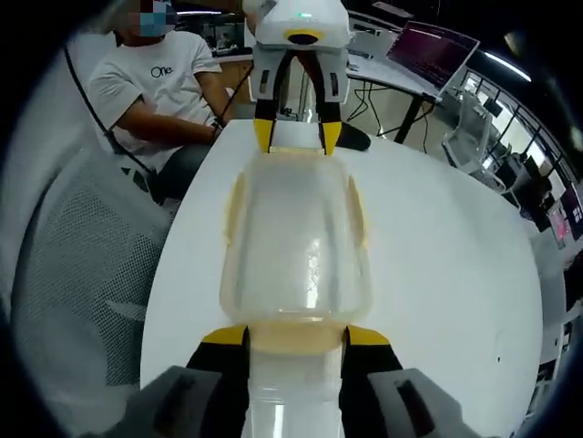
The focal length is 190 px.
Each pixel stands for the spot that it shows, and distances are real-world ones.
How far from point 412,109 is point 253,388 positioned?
80.1cm

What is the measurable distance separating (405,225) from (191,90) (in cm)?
80.4

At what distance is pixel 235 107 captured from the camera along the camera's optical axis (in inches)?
26.96

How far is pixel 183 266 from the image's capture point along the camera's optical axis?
20.3cm

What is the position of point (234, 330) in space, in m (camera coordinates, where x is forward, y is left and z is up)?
(0.095, 0.033, -0.055)

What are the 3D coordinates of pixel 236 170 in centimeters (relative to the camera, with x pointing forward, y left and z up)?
(28.4, 8.9, 10.0)

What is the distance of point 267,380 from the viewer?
0.151 m

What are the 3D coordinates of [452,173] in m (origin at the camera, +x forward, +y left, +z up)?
(0.362, -0.425, 0.158)

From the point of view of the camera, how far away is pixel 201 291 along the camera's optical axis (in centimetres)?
19.1

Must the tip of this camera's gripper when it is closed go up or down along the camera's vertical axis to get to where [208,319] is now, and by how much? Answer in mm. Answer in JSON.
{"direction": "down", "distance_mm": 37}

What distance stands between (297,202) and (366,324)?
0.157 metres

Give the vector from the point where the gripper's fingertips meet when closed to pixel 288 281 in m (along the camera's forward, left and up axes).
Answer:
(0.043, 0.015, 0.012)

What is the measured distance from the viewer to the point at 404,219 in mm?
264

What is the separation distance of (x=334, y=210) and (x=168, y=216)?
22.6cm

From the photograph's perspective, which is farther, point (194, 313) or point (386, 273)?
point (386, 273)

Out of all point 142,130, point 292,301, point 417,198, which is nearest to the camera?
point 292,301

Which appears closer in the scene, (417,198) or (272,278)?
(272,278)

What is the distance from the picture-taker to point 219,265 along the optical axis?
208mm

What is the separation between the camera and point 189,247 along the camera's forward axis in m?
0.215

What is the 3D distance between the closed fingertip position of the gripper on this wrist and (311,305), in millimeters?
35

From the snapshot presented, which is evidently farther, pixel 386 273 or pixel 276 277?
pixel 386 273

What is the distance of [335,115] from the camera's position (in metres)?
0.170

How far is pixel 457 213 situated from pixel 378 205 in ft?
0.708

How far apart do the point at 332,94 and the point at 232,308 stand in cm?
24.5

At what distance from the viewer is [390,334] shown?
0.594 feet

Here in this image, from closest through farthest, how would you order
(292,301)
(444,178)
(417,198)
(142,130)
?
(292,301) → (417,198) → (444,178) → (142,130)

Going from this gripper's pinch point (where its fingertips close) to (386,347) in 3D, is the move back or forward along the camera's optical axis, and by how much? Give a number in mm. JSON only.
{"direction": "back", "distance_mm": 52}
